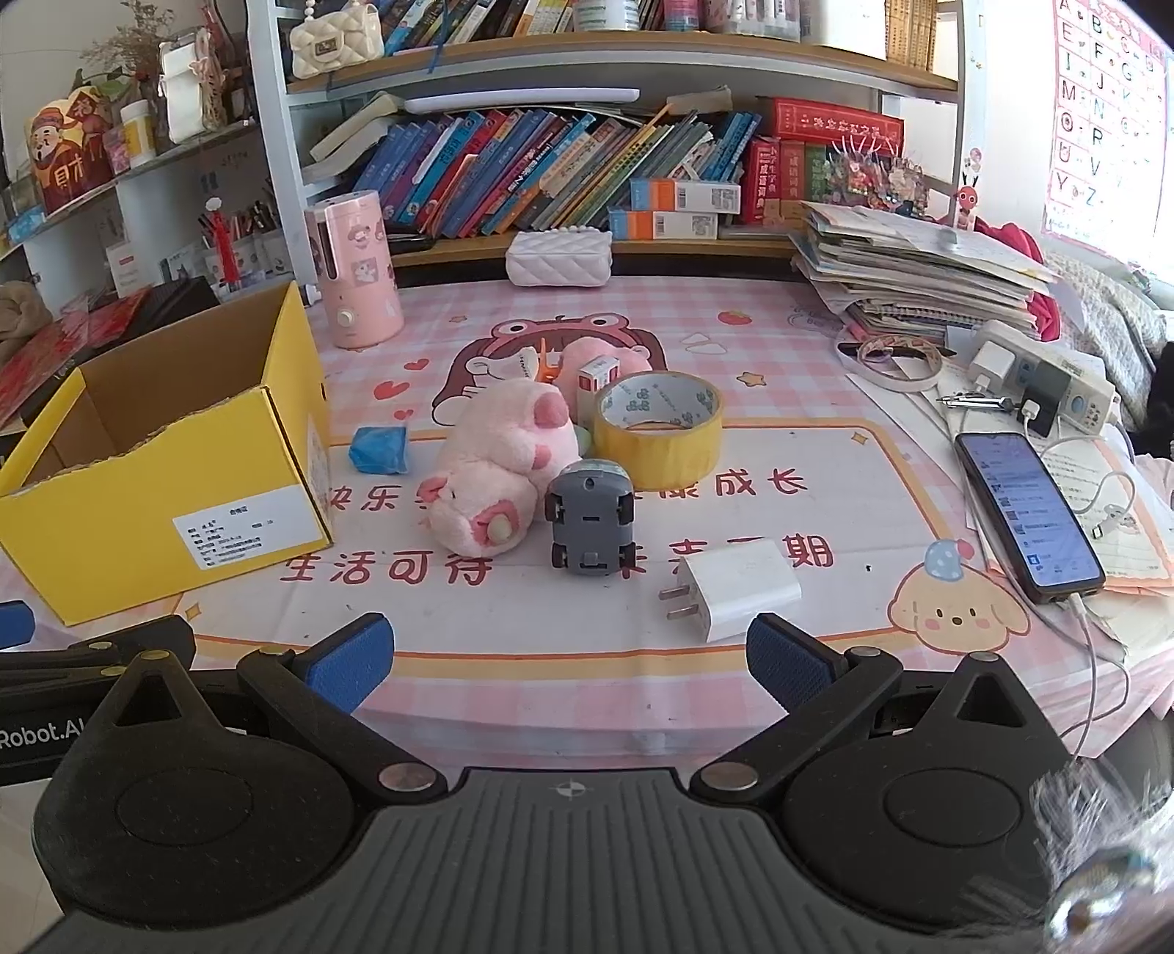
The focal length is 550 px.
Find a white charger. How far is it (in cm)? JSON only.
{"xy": [734, 588], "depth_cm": 24.6}
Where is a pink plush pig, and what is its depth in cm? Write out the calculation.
Pixel: (500, 470)
Opposite edges: (441, 544), (555, 386)
Size in the image = sqrt((555 - 441)^2 + (544 - 386)^2) = 195 px
Real size ≈ 10.4 cm
Depth = focal length * real size / size in the image = 550 * 10.4 / 195 = 29.3 cm
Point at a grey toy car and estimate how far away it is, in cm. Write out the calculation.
Pixel: (589, 525)
Opposite edges: (588, 458), (591, 575)
Size in the image = sqrt((591 - 588)^2 + (575 - 458)^2) = 117 px
Real size ≈ 6.0 cm
Depth = focal length * real size / size in the image = 550 * 6.0 / 117 = 28.2 cm
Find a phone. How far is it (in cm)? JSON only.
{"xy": [1028, 507], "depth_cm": 27.8}
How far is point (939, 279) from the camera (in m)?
0.429
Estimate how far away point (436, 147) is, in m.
0.636
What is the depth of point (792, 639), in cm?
10.4
